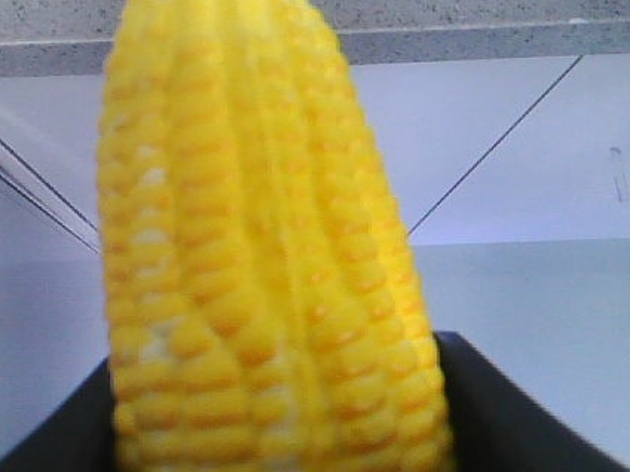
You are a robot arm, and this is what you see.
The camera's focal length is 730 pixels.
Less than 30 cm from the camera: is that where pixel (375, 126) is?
Nope.
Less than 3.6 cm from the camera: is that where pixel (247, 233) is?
Nope.
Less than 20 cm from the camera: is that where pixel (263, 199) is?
Yep.
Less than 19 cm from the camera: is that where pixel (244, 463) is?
Yep.
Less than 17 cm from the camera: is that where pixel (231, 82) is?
Yep.
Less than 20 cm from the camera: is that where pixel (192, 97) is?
Yep.
